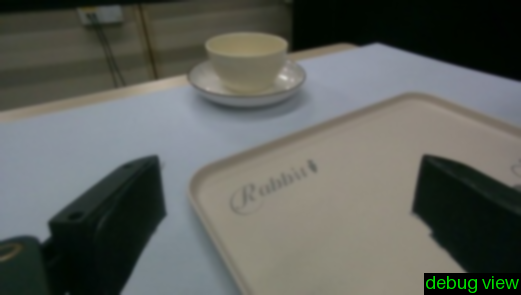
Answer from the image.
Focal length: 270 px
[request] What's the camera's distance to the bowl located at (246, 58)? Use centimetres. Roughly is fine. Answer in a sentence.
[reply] The bowl located at (246, 58) sits about 35 centimeters away.
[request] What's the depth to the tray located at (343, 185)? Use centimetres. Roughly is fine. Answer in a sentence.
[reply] The tray located at (343, 185) sits about 26 centimeters away.
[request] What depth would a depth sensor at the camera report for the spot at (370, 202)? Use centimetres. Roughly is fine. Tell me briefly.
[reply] About 24 centimeters.
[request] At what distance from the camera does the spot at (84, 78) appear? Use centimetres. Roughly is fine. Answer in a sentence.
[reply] I'd estimate 128 centimeters.
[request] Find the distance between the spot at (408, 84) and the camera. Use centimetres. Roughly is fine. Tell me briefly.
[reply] About 46 centimeters.
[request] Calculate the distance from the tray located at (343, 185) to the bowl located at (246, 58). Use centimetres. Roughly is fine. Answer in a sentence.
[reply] That's roughly 20 centimeters.
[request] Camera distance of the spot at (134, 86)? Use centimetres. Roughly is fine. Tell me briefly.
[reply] Close to 50 centimeters.
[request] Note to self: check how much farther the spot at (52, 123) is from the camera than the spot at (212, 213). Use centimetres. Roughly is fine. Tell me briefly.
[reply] by 12 centimeters
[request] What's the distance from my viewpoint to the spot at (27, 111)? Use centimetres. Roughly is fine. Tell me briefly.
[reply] Around 44 centimeters.
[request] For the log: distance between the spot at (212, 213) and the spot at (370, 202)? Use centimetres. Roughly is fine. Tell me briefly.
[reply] Roughly 14 centimeters.
